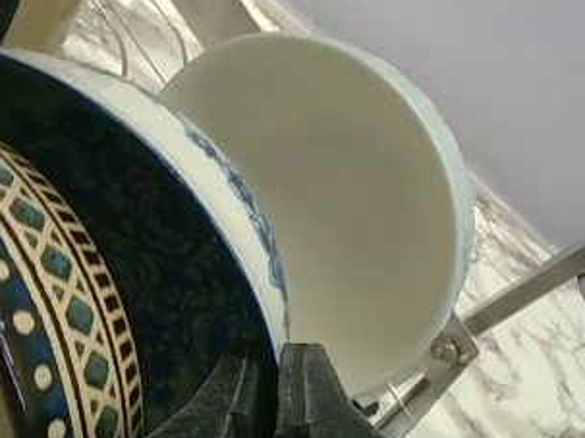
- Checking: how far is the spot at pixel column 97, row 278 from my camera right now (cm)?
= 11.8
- Relative to the camera, is the spot at pixel column 95, row 375 farther off than the spot at pixel column 564, row 222?
= no
- Guess how far the spot at pixel column 464, row 246 is from the lens. Use cm.
= 21.1
- depth of the spot at pixel column 348, row 35
Use cm.
= 62.7
- More than 80 cm between the camera and the spot at pixel column 161, row 6?
= no
- What distance is there between the spot at pixel column 95, row 375 and the spot at pixel column 464, row 246 (cm)?
= 12.9
- Report the depth value at the spot at pixel column 342, row 437. Use cm.
= 9.3
